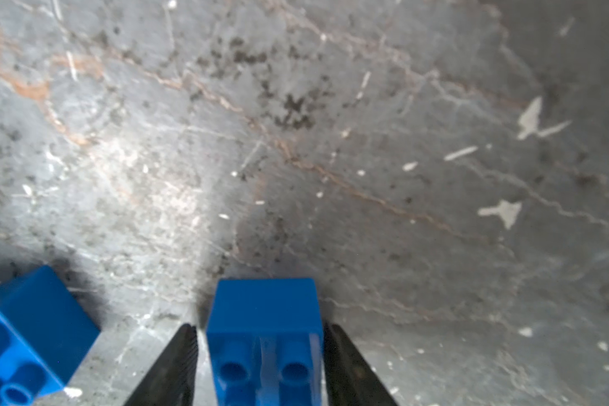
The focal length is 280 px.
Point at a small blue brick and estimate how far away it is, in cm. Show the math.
Pixel: (266, 326)
Edges: (209, 353), (321, 351)
Apparent size = sqrt((321 - 209)^2 + (353 - 351)^2) = 112 px
True size: about 3.1 cm
Distance from the camera = focal length * true size / apparent size = 280 * 3.1 / 112 = 7.8 cm
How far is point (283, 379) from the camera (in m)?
0.073
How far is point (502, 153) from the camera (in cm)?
7.4
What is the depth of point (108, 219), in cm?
8.8
